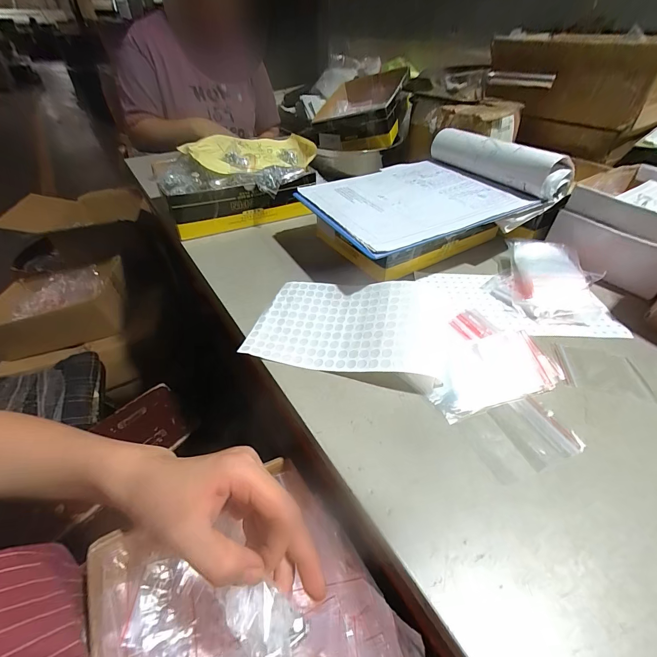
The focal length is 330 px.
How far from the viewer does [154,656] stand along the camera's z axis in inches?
9.26

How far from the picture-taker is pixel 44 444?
0.28 meters

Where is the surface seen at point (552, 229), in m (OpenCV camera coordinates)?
(0.353, -0.157, 0.512)

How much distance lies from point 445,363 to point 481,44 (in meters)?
1.12

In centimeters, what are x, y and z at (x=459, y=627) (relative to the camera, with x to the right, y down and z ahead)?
(7.7, 17.5, 19.1)

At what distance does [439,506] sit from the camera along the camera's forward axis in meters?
0.24

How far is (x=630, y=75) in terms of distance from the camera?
0.57 metres

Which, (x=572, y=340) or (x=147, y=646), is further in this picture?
(x=572, y=340)

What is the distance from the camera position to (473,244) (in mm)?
521

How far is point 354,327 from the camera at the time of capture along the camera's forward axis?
362mm

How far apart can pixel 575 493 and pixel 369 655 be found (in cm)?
19.4

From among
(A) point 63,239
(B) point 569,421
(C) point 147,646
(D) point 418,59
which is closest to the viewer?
(C) point 147,646

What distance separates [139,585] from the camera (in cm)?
26.1

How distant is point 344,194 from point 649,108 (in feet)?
2.00

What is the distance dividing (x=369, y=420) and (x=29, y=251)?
1474 mm

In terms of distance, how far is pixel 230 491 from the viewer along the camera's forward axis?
221mm

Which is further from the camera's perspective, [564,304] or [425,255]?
[425,255]

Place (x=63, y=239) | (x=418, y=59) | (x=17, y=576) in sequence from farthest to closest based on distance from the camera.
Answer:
(x=63, y=239)
(x=418, y=59)
(x=17, y=576)

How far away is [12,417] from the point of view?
30.3 cm

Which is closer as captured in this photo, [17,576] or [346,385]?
[17,576]

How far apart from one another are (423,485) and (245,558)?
5.40 inches

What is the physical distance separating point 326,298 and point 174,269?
1071mm

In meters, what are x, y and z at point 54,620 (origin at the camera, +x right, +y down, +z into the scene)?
(-0.160, 0.170, 0.190)
